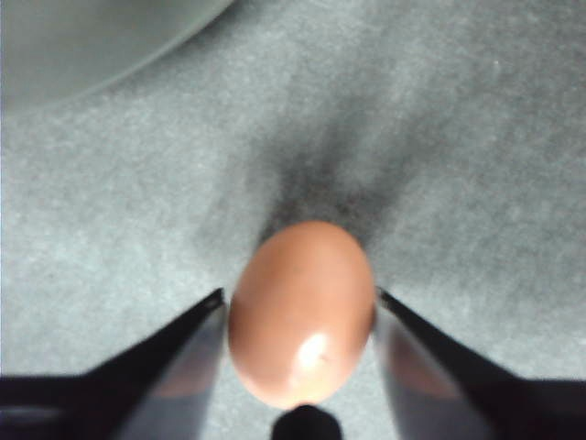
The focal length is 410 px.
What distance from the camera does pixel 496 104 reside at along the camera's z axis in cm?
12.9

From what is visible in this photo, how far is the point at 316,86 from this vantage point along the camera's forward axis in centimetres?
13.2

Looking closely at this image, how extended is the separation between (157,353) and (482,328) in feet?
0.367

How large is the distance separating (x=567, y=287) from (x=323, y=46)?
0.114m

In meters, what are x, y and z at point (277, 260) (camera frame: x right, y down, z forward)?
(-0.006, 0.012, 0.115)

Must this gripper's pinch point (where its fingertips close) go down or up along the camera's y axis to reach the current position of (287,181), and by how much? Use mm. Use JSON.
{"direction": "up", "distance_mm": 39}

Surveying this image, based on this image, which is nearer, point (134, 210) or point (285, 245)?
point (285, 245)

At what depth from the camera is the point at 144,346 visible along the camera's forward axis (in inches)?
3.57

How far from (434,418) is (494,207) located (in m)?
0.075

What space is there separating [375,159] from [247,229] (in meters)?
0.050

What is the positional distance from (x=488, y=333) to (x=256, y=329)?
87 millimetres

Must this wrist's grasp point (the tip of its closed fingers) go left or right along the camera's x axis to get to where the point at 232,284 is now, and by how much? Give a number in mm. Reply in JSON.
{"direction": "left", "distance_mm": 25}

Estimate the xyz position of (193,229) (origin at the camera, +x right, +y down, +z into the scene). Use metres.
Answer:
(-0.038, 0.004, 0.147)

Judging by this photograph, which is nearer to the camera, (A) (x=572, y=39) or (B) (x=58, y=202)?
(A) (x=572, y=39)

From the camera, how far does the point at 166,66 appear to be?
134 mm

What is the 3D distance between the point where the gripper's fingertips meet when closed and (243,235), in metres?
0.031

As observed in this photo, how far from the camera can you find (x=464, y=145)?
0.133m

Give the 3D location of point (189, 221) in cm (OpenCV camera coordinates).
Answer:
(-3.9, 0.1, 14.6)

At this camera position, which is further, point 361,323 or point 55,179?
point 55,179

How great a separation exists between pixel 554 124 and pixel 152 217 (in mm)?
136

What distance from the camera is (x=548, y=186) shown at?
13.4 centimetres

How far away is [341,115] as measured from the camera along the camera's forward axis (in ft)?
0.438

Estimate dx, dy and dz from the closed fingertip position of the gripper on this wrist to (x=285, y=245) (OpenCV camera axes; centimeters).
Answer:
(-0.4, -1.8, -1.6)

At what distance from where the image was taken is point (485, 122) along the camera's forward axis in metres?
0.131

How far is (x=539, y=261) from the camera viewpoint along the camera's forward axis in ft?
0.458

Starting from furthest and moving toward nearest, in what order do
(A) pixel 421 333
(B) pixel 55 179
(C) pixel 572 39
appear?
(B) pixel 55 179, (C) pixel 572 39, (A) pixel 421 333

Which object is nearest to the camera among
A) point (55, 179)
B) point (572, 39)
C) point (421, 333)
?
point (421, 333)
